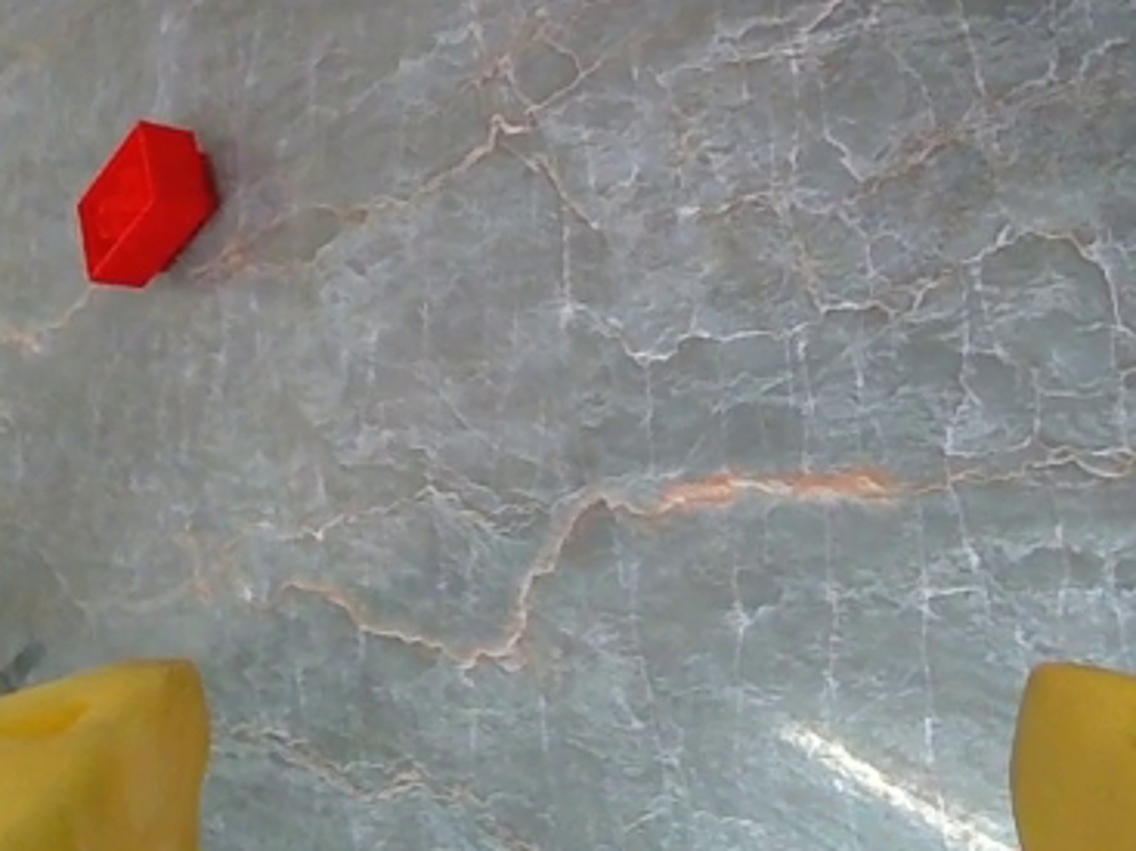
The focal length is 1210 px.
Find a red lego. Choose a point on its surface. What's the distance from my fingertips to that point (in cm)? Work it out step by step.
Where the fingertips would meet: at (614, 723), depth ≈ 9.3 cm
Red lego: at (153, 199), depth ≈ 37.1 cm
Forward = object depth - fingertip depth = 37.1 - 9.3 = 27.8 cm
Right of the fingertips ≈ -14.1 cm
Down from the fingertips ≈ -5.6 cm
Distance = √(forward² + right² + down²) = √(27.8² + (-14.1)² + (-5.6)²) = 31.7 cm
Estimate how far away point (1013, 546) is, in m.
0.195
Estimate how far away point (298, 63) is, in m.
0.364
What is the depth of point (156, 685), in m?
0.083
